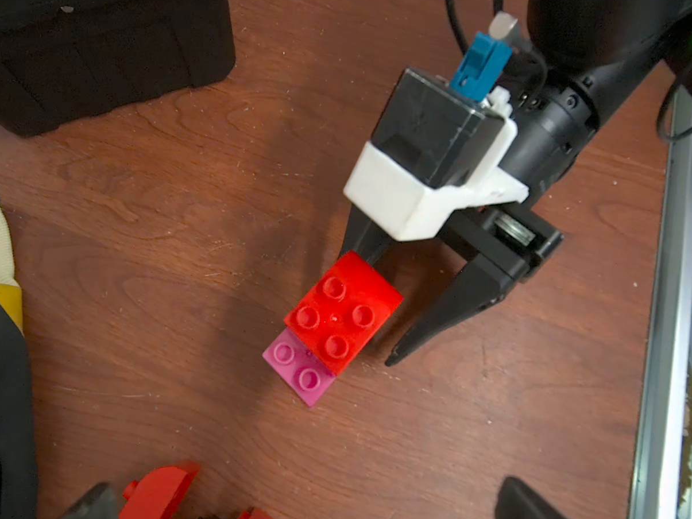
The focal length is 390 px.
Width-wise, the red brick comes in at 4.6 centimeters.
Measured from the camera, the red brick is 17.0 centimeters away.
